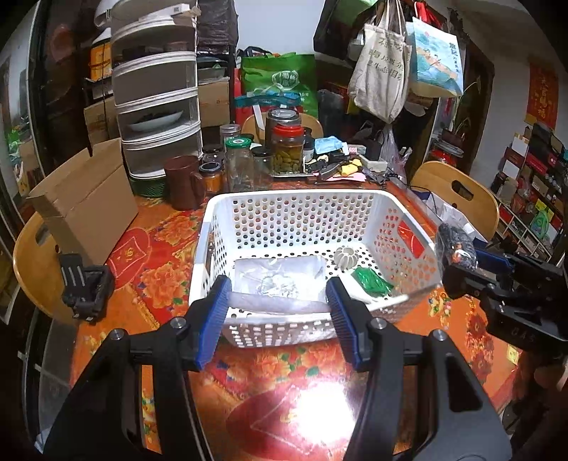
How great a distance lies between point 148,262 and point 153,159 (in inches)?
11.09

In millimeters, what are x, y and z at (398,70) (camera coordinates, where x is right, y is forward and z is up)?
(454, 575, 578)

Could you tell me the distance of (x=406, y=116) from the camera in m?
0.868

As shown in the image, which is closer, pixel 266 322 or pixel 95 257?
pixel 266 322

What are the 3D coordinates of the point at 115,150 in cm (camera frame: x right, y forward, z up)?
(-35.4, 35.8, 16.1)

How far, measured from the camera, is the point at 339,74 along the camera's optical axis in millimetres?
1103

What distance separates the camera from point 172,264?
0.369m

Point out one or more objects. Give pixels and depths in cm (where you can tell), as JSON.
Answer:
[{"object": "white ribbed ball", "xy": [345, 257], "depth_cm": 35.1}, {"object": "clear plastic bag", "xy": [280, 284]}, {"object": "white perforated basket", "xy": [391, 209], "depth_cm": 34.3}, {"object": "black holder", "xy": [85, 287]}, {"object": "green packet", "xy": [371, 280], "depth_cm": 33.0}, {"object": "cardboard box", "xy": [85, 199]}]

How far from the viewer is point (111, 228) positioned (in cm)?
37.1

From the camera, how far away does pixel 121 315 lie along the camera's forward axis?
27.2cm

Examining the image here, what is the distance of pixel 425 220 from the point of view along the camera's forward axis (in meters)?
0.510

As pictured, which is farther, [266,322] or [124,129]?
[124,129]

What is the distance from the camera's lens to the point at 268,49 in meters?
0.993

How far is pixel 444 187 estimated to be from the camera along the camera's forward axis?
64.9 cm

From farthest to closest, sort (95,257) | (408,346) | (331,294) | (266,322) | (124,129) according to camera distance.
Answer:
(124,129), (95,257), (266,322), (331,294), (408,346)

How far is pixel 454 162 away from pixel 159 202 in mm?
2344

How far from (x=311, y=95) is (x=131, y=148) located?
888 millimetres

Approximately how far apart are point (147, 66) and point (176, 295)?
0.487m
